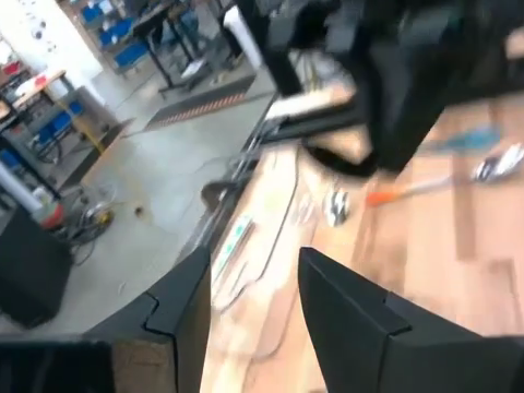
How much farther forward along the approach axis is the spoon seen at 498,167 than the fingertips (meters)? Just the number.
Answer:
0.285
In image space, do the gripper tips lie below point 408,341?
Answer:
no
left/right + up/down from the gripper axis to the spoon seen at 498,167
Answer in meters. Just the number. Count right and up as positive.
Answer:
(0.296, -0.044)
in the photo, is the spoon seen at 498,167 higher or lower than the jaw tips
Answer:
higher
